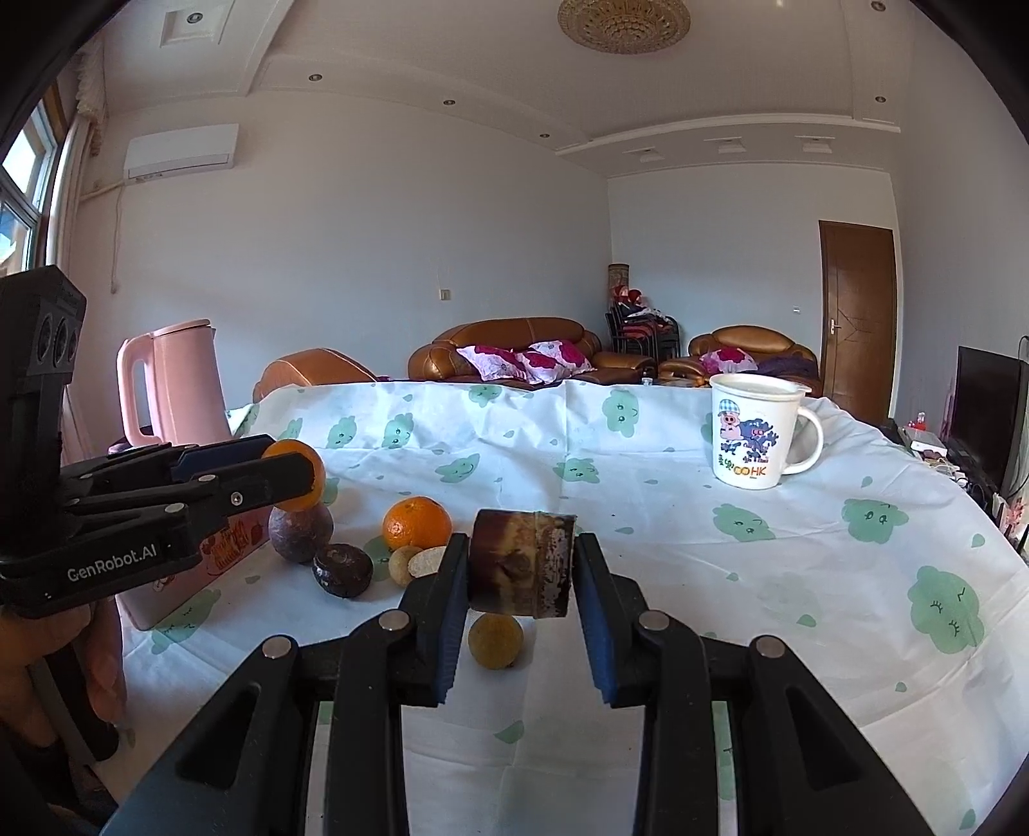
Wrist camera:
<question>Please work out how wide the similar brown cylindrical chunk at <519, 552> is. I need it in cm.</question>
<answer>2.9</answer>
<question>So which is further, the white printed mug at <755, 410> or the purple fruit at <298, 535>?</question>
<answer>white printed mug</answer>
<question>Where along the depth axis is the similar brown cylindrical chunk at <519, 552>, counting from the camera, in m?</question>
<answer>0.108</answer>
